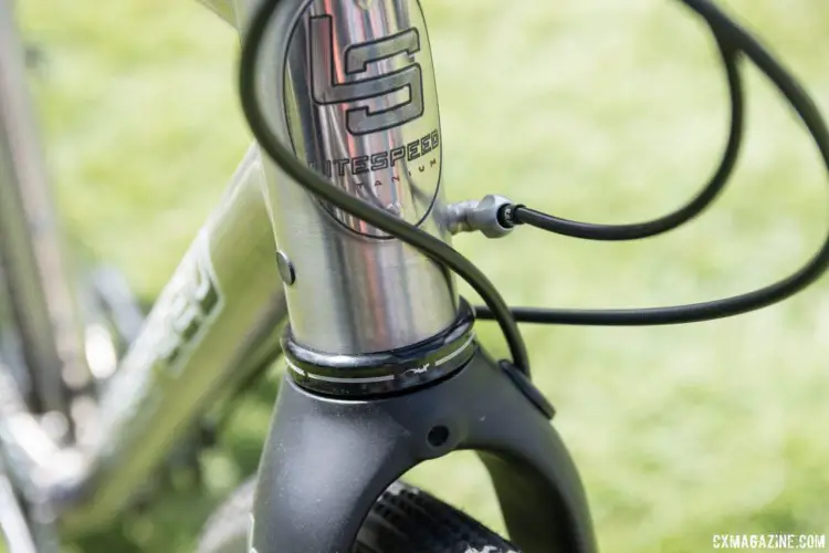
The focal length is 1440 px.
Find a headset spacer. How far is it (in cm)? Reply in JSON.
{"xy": [384, 362], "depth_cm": 41.9}
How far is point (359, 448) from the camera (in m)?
0.415
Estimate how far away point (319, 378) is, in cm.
42.8
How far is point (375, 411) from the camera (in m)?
0.419
